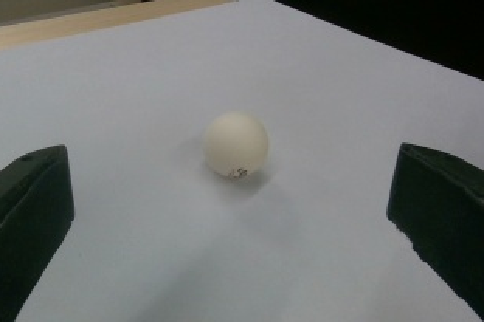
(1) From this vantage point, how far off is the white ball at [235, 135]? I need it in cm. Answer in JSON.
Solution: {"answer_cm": 19.1}
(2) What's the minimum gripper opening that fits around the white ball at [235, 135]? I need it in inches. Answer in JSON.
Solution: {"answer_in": 1.4}
